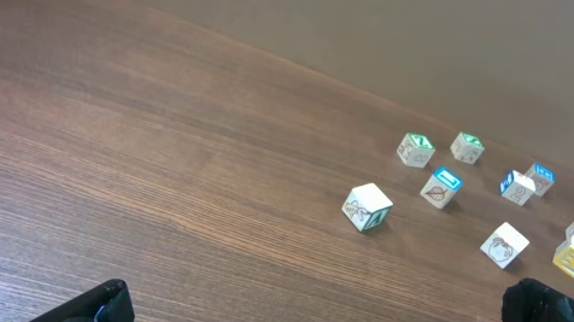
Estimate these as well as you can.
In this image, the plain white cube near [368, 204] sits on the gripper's right.
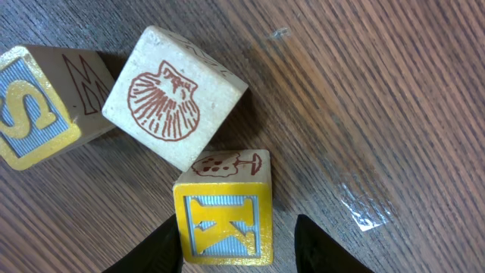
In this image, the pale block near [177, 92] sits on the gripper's left.
